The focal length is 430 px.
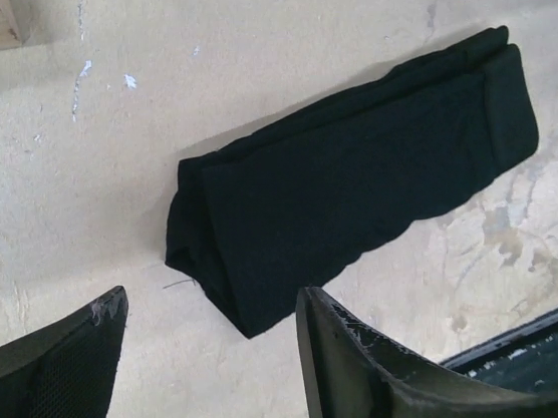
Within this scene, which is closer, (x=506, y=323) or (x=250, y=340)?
(x=250, y=340)

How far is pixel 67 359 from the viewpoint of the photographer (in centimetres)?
8.9

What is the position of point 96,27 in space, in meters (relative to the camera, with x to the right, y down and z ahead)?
(-0.089, -0.089, 0.205)

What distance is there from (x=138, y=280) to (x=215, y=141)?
86mm

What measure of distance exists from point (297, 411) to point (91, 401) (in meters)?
0.200

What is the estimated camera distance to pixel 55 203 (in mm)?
207

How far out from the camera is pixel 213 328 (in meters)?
0.247

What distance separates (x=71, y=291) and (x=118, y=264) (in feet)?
0.091

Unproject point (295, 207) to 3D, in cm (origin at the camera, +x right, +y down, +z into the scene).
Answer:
(0.8, 0.0, 23.8)

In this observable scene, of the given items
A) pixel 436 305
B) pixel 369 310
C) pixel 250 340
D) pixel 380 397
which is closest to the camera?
pixel 380 397

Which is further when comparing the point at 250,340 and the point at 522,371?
the point at 522,371

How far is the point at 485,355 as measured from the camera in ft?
1.084

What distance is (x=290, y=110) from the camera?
0.248m

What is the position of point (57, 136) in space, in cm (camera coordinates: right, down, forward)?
(-10.9, -3.6, 20.4)

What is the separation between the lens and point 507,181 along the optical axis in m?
0.316

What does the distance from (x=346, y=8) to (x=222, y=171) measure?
0.122m

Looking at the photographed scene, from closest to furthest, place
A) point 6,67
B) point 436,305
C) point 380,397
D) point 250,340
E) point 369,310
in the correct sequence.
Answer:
point 380,397, point 6,67, point 250,340, point 369,310, point 436,305

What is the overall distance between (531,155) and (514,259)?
0.261 feet

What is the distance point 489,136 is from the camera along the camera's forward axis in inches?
11.00

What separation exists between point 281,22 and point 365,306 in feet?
0.592

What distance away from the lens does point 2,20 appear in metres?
0.157

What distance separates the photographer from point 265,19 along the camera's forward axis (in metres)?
0.237

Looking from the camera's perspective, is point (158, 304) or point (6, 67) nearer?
point (6, 67)
